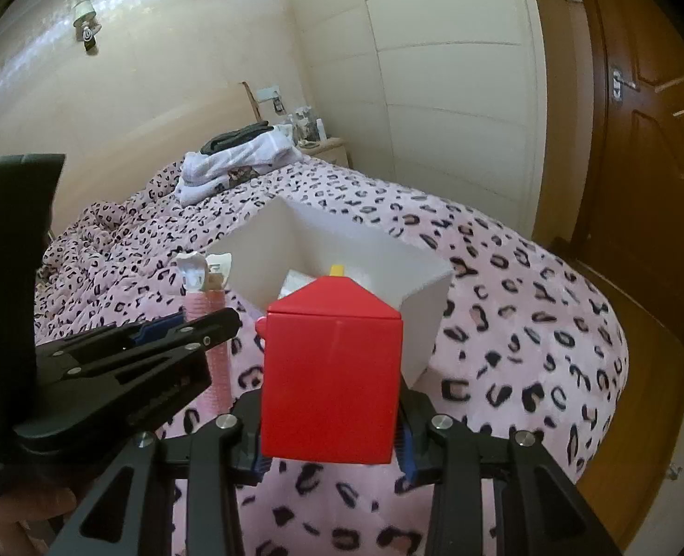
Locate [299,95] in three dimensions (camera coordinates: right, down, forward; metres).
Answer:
(-0.297, -1.331, 1.756)

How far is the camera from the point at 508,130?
30.75 inches

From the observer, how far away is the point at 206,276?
15.6cm

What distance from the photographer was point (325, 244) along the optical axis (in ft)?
0.962

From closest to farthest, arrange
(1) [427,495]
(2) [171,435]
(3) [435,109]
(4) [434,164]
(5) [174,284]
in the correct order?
1. (1) [427,495]
2. (2) [171,435]
3. (5) [174,284]
4. (3) [435,109]
5. (4) [434,164]

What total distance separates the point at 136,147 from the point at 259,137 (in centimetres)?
100.4

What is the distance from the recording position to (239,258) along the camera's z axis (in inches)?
11.29

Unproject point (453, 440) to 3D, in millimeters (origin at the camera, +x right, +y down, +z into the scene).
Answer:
(31, 44, 65)

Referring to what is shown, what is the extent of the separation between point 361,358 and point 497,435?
0.879 ft

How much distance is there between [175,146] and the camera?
1.434 metres

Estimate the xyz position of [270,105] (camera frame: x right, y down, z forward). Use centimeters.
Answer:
(-48.3, -120.6, 169.2)

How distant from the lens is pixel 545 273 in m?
0.402

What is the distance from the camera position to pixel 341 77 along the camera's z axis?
140.0cm

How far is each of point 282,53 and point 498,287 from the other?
206.9cm

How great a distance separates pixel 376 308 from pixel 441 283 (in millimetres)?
139

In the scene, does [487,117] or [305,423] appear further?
[487,117]

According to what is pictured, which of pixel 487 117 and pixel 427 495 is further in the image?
pixel 487 117

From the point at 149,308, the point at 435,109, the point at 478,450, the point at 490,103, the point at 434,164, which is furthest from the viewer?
the point at 434,164

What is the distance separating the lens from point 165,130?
4.444 feet

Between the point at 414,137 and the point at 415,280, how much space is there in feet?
4.039

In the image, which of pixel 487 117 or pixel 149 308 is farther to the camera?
pixel 487 117

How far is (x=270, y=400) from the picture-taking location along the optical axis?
0.240ft

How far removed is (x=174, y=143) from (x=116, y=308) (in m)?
1.402
